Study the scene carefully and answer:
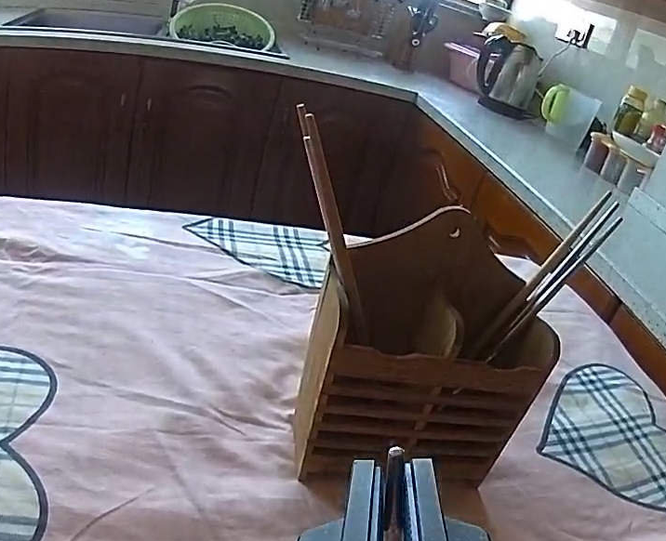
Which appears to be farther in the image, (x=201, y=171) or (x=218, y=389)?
(x=201, y=171)

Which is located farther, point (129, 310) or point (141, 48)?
point (141, 48)

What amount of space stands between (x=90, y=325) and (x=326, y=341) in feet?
0.776

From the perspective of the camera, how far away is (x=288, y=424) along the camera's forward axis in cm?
45.0

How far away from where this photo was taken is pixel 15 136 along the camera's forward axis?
1.414 metres

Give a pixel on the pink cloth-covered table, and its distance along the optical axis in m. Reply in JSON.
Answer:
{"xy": [123, 346], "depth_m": 0.473}

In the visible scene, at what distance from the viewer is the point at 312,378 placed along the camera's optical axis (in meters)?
0.403

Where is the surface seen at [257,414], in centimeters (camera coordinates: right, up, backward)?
(-6.0, -11.1, -44.8)

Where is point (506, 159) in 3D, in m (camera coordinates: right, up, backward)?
(0.372, 0.246, -1.230)

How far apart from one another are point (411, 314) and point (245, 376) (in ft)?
0.507

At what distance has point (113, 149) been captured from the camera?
1.503 m

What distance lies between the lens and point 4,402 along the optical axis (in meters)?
0.382

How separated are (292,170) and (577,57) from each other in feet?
3.499

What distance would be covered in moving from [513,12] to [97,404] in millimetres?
2110

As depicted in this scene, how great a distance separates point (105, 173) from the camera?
5.032 feet

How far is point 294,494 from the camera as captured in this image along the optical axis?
1.267 feet

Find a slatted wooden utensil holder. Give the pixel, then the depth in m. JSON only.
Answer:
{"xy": [425, 389], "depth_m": 0.373}

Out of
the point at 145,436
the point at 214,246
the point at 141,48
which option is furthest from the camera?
the point at 141,48

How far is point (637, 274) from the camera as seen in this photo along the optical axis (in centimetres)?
84.8
